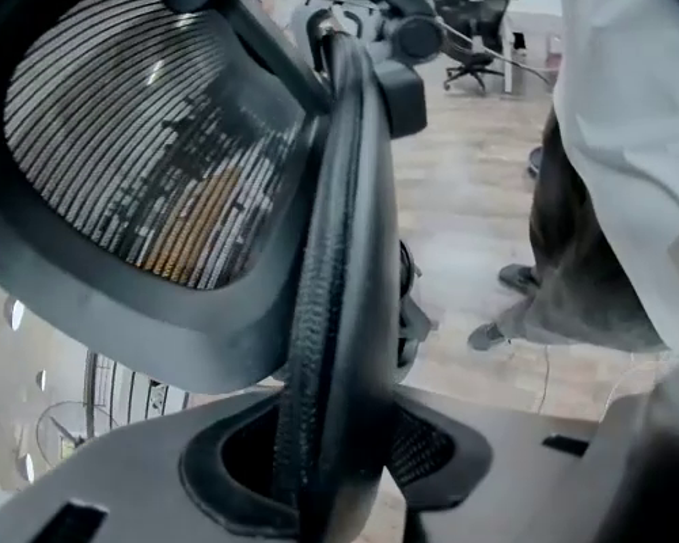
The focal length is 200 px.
3D distance between the point at (432, 164) and the point at (432, 379) (centimetres) = 132.3
the point at (417, 226) z distance from camera (centimetres) = 116.2
farther target (the point at (432, 379), the point at (432, 164)) = point at (432, 164)
depth at the point at (461, 368) (centimetres) = 78.9
